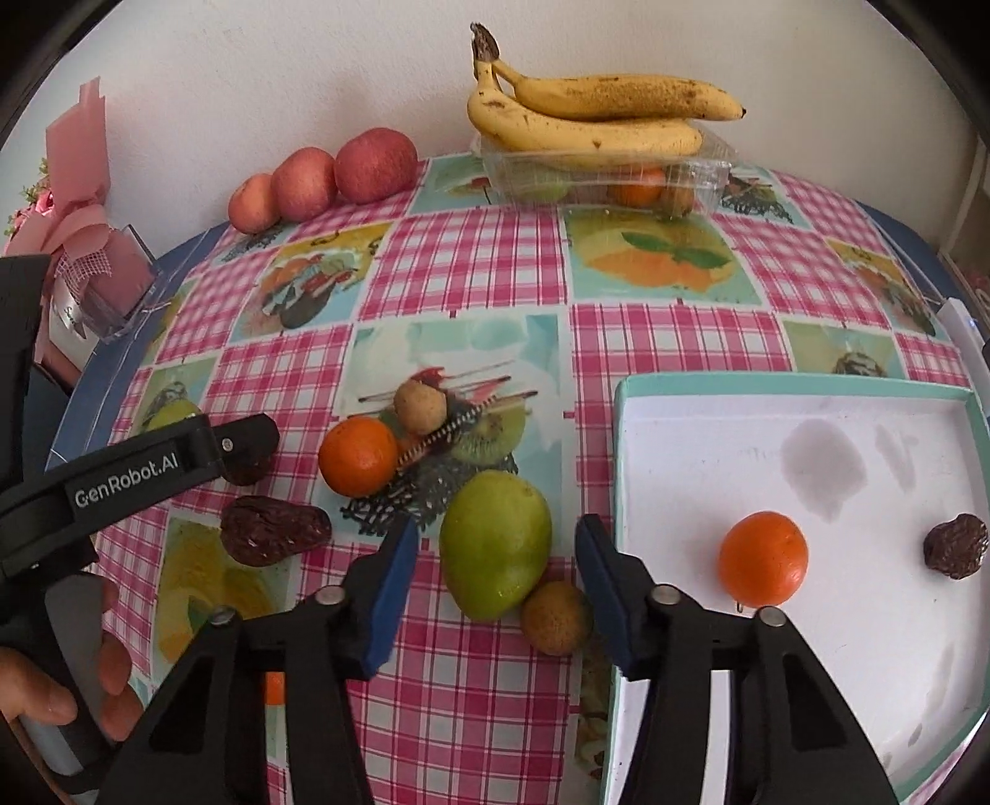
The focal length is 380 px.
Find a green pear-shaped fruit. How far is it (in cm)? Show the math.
Position in the image: (496, 532)
Edges: (441, 529), (546, 564)
Apparent size = √((546 - 441)² + (564 - 529)²) = 111 px
Real size ≈ 3.6 cm
Distance = focal length · real size / apparent size = 380 · 3.6 / 111 = 12.3 cm
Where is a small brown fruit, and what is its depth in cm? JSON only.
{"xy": [555, 618], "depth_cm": 11.0}
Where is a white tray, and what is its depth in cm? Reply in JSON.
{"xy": [710, 448], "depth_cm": 14.4}
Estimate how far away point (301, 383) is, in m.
0.199
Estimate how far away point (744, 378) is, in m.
0.129
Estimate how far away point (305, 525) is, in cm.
14.3
